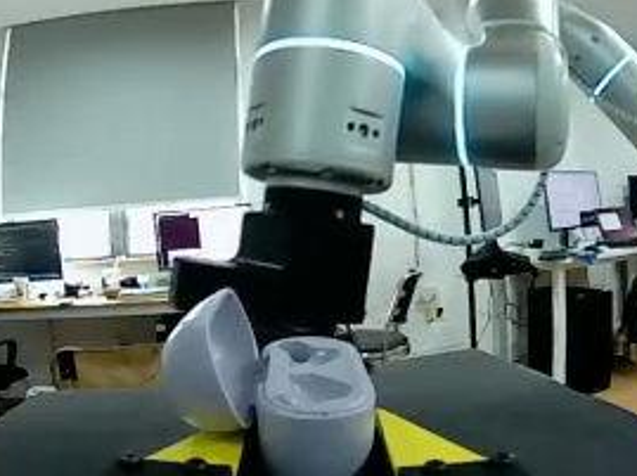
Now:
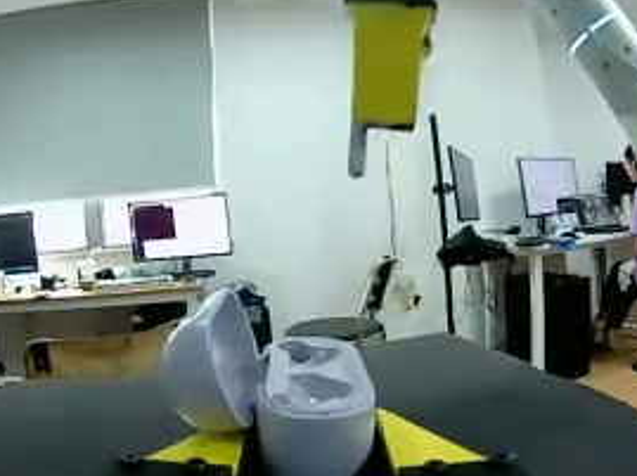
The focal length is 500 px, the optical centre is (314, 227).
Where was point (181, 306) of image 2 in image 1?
hidden
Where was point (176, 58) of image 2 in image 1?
[202, 68]
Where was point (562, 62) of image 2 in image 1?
hidden
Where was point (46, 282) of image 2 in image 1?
[70, 290]
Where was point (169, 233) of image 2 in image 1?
[194, 243]
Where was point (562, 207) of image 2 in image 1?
[585, 220]
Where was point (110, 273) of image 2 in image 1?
[134, 282]
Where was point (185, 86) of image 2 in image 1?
[211, 96]
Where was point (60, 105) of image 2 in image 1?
[86, 114]
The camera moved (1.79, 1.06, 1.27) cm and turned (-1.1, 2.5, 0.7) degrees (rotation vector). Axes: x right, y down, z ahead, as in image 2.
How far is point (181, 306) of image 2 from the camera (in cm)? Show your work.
Match in image 1: hidden, so can't triangulate
Depth ≈ 229.0 cm
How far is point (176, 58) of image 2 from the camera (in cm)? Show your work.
Match in image 1: (202, 68)
Lens distortion: too large to triangulate
Depth ≈ 275.4 cm
